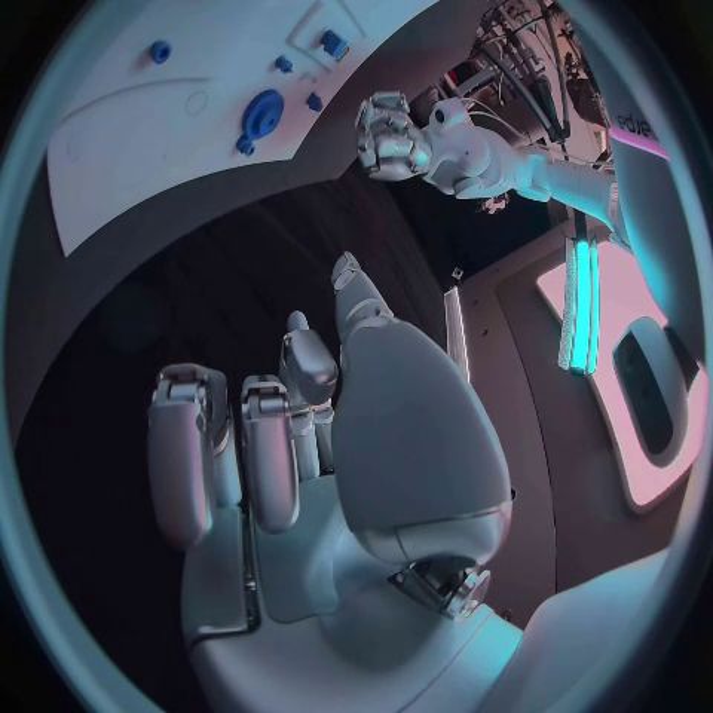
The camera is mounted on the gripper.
From the lens, pixel [259, 141] is about 0.2 m away.
Depth-wise, of pixel [517, 245] and pixel [268, 171], the nearer is pixel [268, 171].
The actual distance between pixel [259, 141] and pixel [517, 245] is close to 3.4 m.
From the viewpoint of this photo, pixel [449, 268] is 2.8 m away.
Looking at pixel [489, 321] and pixel [438, 253], the camera sits closer to pixel [489, 321].
Pixel [501, 236] has a depth from the camera of 2.2 m.
